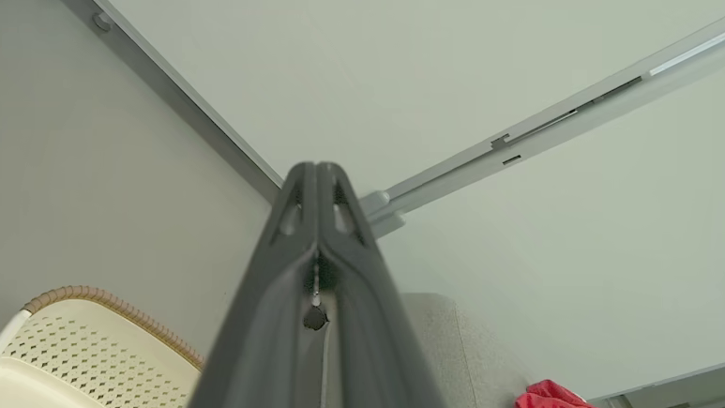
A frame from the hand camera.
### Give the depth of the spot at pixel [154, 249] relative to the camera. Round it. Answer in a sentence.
The distance from the camera to the spot at pixel [154, 249] is 73 centimetres.

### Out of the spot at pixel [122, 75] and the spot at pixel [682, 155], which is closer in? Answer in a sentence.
Between the spot at pixel [122, 75] and the spot at pixel [682, 155], the one closer to the camera is the spot at pixel [122, 75].

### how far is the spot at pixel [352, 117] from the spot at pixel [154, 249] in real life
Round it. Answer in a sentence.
The straight-line distance between the spot at pixel [154, 249] and the spot at pixel [352, 117] is 45 centimetres.

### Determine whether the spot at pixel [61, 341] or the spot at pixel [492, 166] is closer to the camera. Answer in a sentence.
In the comparison between the spot at pixel [61, 341] and the spot at pixel [492, 166], the closer to the camera is the spot at pixel [61, 341].

